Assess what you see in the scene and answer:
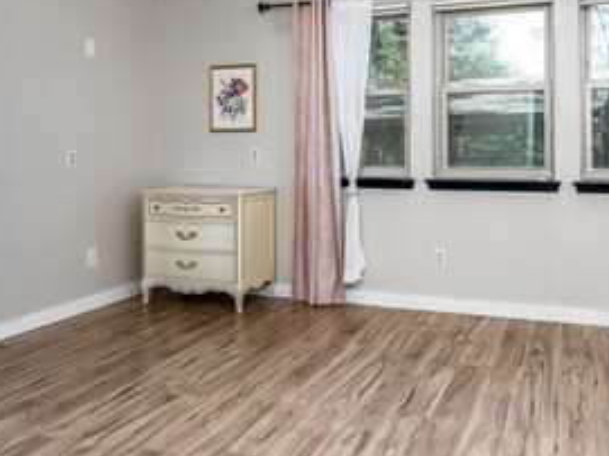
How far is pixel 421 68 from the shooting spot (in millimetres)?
3760

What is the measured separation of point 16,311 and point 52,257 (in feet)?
1.24

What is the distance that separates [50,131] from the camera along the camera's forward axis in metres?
3.90

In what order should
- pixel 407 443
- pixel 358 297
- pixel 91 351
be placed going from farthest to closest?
pixel 358 297
pixel 91 351
pixel 407 443

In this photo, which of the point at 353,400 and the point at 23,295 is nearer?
the point at 353,400

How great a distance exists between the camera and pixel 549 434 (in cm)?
224

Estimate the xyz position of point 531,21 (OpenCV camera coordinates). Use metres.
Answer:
(1.54, -1.39, 3.45)

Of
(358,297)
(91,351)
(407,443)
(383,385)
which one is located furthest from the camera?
(358,297)

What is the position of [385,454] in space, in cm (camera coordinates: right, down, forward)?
(32, 82, 220)

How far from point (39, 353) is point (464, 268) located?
2570 millimetres

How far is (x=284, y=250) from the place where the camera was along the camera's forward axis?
4.37 m

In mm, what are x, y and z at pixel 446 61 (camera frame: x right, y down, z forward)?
(1016, -1184, 3758)

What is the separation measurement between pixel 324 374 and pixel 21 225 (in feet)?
7.03

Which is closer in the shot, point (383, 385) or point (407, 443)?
point (407, 443)

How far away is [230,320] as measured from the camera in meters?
3.93

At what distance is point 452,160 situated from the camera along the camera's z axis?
151 inches

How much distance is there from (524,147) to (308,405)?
2172mm

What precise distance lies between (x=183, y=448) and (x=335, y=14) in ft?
9.23

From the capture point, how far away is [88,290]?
429 cm

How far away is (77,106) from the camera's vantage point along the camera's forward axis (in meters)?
4.05

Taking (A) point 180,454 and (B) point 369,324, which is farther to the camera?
(B) point 369,324

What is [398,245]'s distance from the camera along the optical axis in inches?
157

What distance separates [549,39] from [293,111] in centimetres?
190
